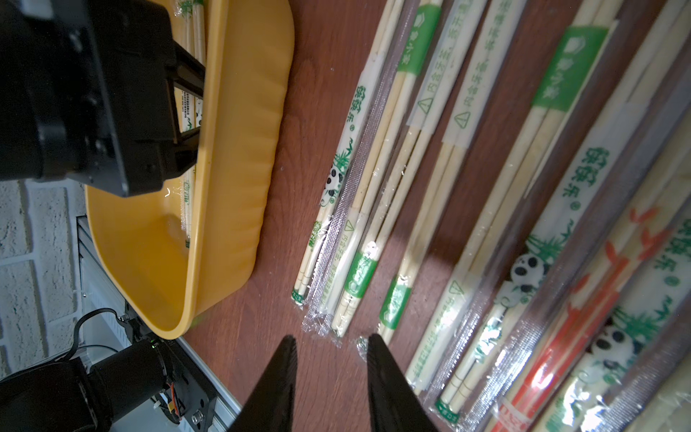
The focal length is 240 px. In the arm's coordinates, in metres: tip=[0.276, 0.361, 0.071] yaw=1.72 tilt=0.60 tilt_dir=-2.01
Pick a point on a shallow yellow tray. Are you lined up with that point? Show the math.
Shallow yellow tray: pixel (171, 279)
Spot straight below the gripper: (385, 294)
Gap right in the picture ≈ -0.192 m
Gap up in the picture ≈ -0.023 m (measured in the arm's xy plane; from this camera angle, the point appears above the landing spot)
Picture right, in the arm's axes = (cos(yaw), sin(yaw)) = (cos(1.72), sin(1.72)) = (-0.149, 0.989)
Picture up, in the arm's axes = (-sin(yaw), cos(yaw)) = (-0.989, -0.149)
Move = gap right × picture right + gap up × picture up = -0.192 × (-0.149, 0.989) + (-0.023) × (-0.989, -0.149) = (0.051, -0.186) m
Target = tip + move = (0.276, 0.361) + (0.051, -0.186) = (0.327, 0.175) m
Distance to move = √(0.051² + (-0.186)²) = 0.193 m
Lined up (within 0.02 m)? 0.193 ≥ 0.02, so no
